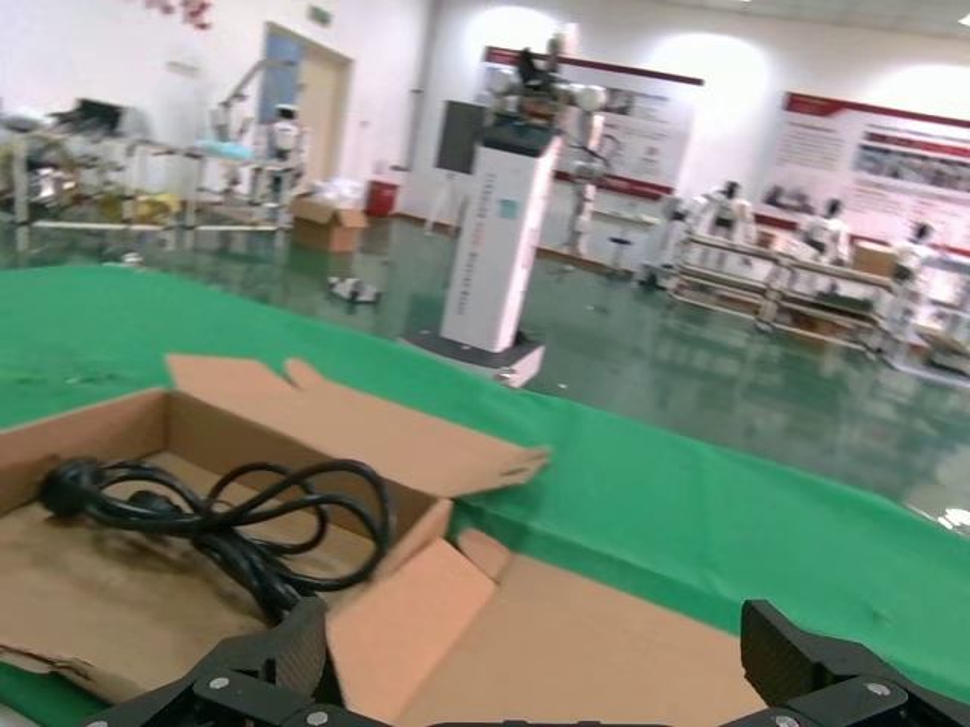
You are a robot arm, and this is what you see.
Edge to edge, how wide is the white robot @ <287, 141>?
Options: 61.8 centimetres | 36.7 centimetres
36.7 centimetres

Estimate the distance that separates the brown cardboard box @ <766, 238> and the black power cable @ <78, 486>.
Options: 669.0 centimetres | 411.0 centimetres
669.0 centimetres

